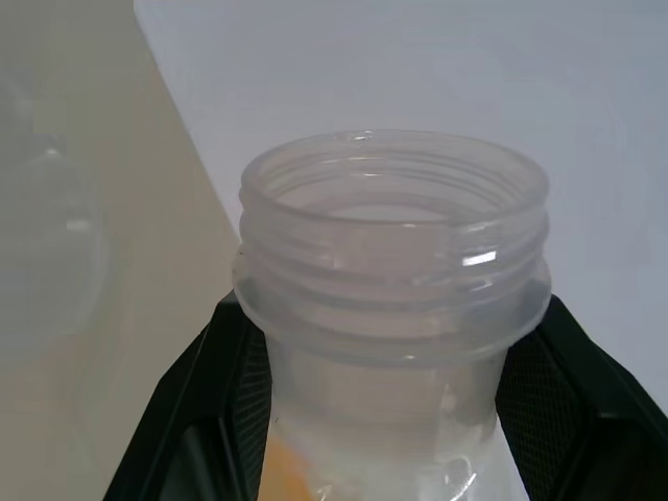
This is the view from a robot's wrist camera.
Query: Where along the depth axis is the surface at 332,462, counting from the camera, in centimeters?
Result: 9
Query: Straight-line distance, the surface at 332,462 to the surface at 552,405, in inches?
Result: 2
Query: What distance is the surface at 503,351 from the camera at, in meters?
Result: 0.07
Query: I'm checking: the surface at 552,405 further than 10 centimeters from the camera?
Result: No
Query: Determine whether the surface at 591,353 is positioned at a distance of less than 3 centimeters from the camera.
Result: No
